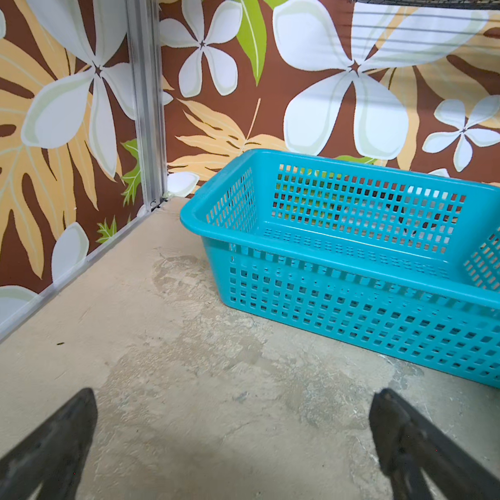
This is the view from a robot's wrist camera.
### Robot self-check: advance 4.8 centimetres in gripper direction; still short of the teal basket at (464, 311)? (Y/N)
Y

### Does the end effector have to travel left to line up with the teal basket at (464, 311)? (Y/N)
N

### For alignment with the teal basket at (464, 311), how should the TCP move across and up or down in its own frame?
16.0 centimetres to the right, 3.9 centimetres down

